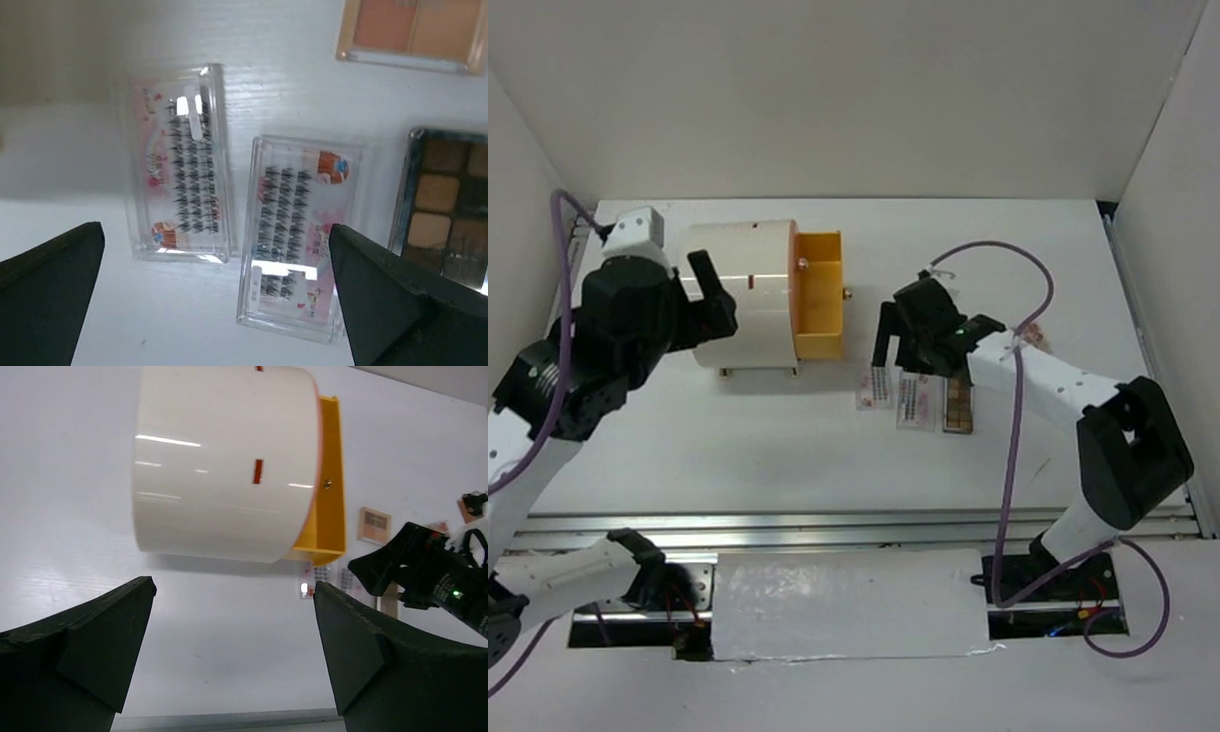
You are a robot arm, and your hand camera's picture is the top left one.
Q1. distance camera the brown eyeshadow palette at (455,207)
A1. about 21.0 centimetres

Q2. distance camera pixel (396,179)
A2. about 21.7 centimetres

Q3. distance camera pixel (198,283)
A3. about 25.9 centimetres

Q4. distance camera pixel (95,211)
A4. about 26.6 centimetres

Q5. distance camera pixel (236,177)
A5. about 23.8 centimetres

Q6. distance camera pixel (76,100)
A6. about 25.1 centimetres

